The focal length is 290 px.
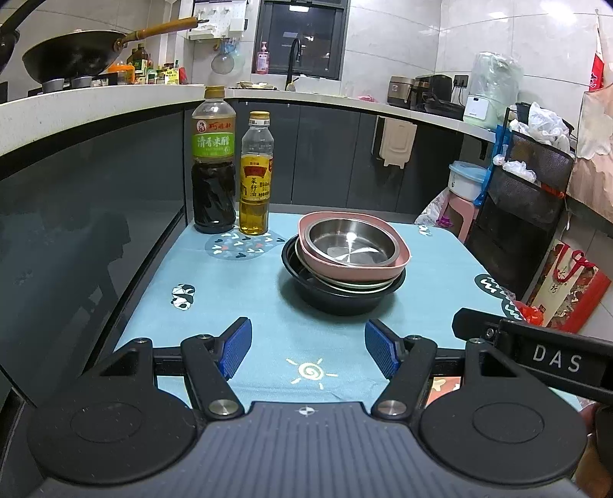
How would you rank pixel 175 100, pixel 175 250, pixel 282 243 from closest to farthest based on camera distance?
pixel 175 250
pixel 282 243
pixel 175 100

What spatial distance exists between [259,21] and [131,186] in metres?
1.90

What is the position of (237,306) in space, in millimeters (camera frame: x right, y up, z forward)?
(-86, -63, 351)

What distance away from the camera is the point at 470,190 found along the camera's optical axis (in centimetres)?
111.7

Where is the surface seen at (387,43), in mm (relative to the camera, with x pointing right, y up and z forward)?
(610, 1606, 1668)

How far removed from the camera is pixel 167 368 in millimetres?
87

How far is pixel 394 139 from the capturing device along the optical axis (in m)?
1.42

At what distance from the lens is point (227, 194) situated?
478mm

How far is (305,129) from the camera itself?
4.858ft

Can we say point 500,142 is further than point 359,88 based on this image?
No

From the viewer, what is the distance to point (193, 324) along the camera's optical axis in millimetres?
316

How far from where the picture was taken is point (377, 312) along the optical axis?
36.9 cm

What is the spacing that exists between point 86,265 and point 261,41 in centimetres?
202.4

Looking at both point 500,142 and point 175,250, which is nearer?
point 175,250

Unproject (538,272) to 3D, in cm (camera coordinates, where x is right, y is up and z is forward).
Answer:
(101.9, -7.2, 95.6)

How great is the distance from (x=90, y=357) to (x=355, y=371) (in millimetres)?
385

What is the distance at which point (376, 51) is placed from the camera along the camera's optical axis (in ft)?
5.60

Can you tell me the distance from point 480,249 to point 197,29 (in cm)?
205.3

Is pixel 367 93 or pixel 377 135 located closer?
pixel 377 135

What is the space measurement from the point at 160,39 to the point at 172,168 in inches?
47.25

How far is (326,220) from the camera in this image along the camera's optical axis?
398mm

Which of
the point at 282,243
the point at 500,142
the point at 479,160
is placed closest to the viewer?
the point at 282,243

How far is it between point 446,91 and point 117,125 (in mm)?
1743
